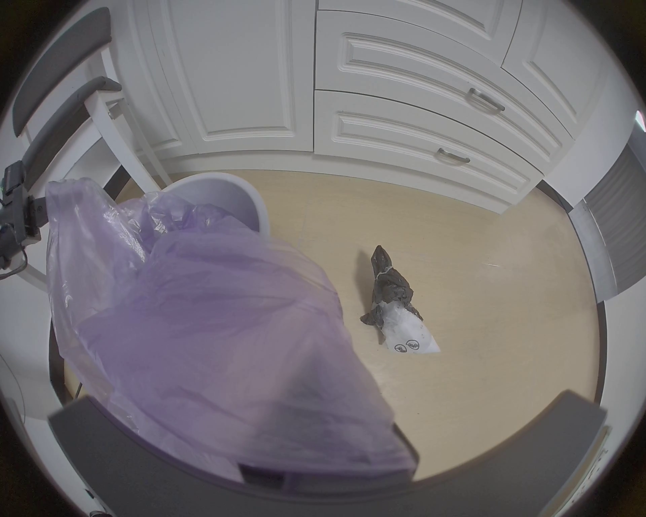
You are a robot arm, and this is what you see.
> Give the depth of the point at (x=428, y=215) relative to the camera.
49.2 centimetres
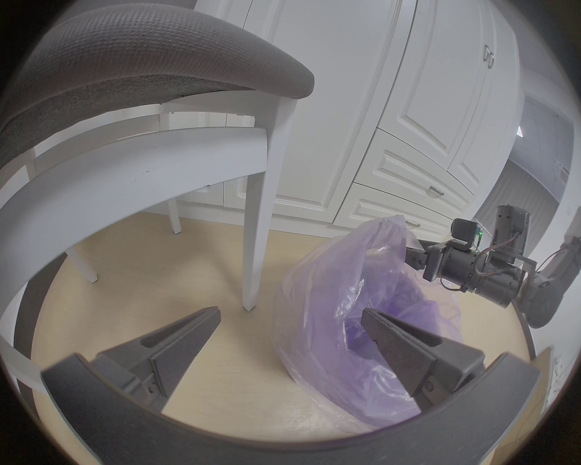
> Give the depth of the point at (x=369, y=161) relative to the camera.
42.7 centimetres
